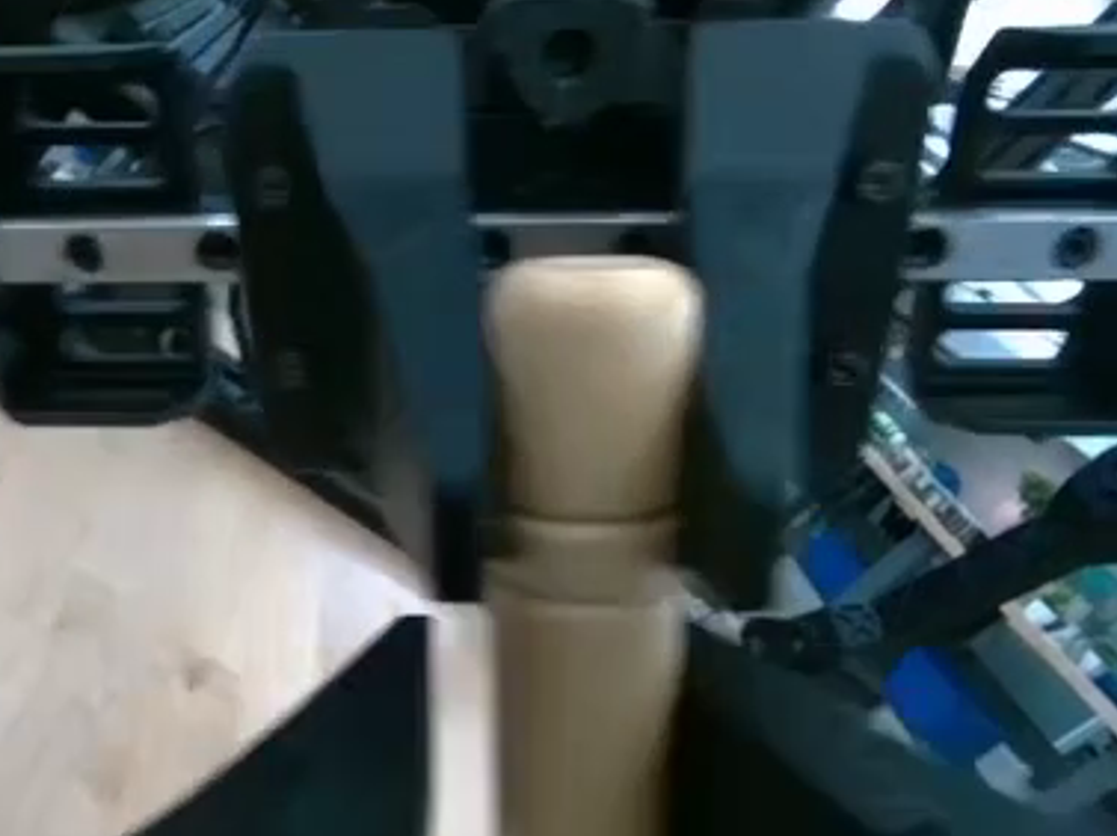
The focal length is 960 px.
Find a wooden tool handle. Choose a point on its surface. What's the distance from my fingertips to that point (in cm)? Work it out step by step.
Where the fingertips would meet: pixel (526, 647), depth: about 11.0 cm
Wooden tool handle: pixel (591, 315), depth: about 7.6 cm
Forward = object depth - fingertip depth = 7.6 - 11.0 = -3.4 cm
Right of the fingertips: about 0.2 cm
Down from the fingertips: about -3.2 cm
Total distance = sqrt(forward^2 + right^2 + down^2) = sqrt((-3.4)^2 + 0.2^2 + (-3.2)^2) = 4.7 cm
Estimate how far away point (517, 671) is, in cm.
8.6
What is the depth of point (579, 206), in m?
0.14
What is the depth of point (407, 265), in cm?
9.7
